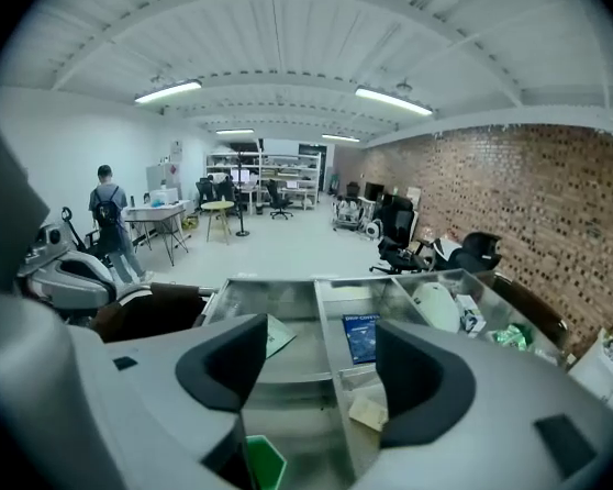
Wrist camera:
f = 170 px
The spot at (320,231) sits 3.7m from the camera.
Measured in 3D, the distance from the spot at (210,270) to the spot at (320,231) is 2.3m.
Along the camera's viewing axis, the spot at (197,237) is 3.0m out.
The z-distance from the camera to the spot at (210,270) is 2.1m.
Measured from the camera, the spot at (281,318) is 0.4m away.
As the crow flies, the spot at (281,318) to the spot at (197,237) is 3.4m.
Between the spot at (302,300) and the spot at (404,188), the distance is 3.6m.
